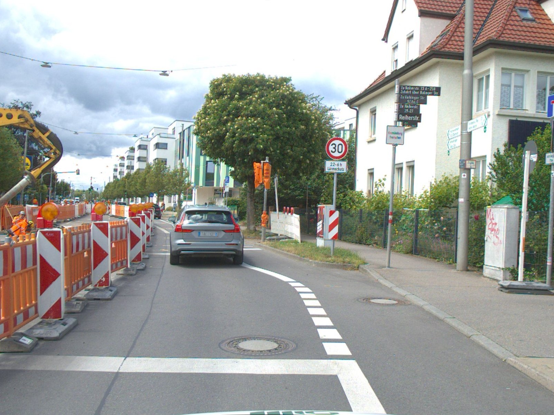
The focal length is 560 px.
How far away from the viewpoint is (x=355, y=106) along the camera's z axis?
32704 millimetres

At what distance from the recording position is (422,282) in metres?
11.1

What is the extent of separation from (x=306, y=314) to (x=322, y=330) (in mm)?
1059

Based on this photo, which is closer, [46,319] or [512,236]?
[46,319]

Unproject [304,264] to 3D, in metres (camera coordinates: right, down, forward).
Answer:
(0.71, 1.43, 14.75)

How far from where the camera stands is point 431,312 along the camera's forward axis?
27.1 feet

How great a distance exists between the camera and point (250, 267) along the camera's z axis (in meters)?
13.8

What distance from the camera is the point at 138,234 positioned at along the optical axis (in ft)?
42.9

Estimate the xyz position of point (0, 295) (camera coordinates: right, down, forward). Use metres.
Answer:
(-2.80, 0.85, 5.61)

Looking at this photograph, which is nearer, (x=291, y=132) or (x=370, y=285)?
(x=370, y=285)

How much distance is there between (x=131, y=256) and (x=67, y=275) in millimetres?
5843

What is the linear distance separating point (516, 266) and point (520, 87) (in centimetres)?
1430

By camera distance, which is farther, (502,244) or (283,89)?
(283,89)

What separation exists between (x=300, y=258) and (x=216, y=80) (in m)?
13.2

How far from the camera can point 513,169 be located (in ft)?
40.2

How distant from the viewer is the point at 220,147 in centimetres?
2579

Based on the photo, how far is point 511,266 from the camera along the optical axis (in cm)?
1156

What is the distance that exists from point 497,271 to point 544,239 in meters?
1.27

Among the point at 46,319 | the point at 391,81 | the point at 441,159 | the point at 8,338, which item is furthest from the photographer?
the point at 391,81

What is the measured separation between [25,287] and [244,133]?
17.8 metres

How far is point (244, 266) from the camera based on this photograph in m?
14.0

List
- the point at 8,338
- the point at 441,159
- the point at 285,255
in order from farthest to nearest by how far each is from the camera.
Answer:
1. the point at 441,159
2. the point at 285,255
3. the point at 8,338

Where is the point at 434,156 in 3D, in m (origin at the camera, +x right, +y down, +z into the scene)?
(6.41, -1.99, 22.96)
